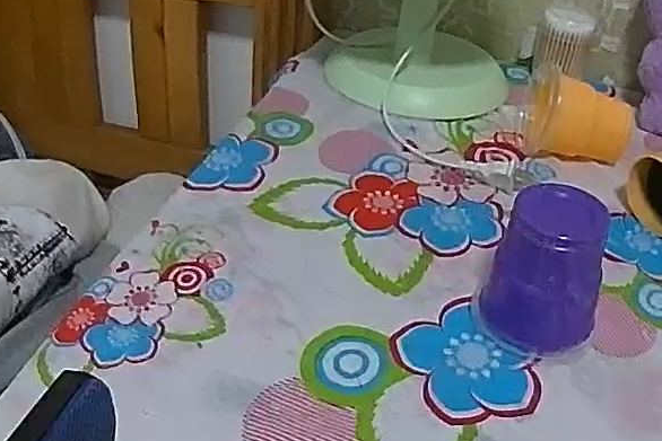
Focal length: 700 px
Consider two claims. First: the orange cup @ column 575, row 122 is farther from the lens than the purple cup @ column 538, row 300. Second: the purple cup @ column 538, row 300 is farther from the lens than the orange cup @ column 575, row 122. Which one is wrong, the second claim or the first claim?
Answer: the second claim
If you set aside whichever of the orange cup @ column 575, row 122 and the purple cup @ column 538, row 300 is farther from the camera, is the orange cup @ column 575, row 122 what remains?
Answer: no
If we cropped this photo down to only its right half, would the purple cup @ column 538, row 300 still be in it?
Answer: yes
If fog creeps into the image from the top edge, which of the purple cup @ column 538, row 300 or the orange cup @ column 575, row 122 is swallowed first?
Answer: the orange cup
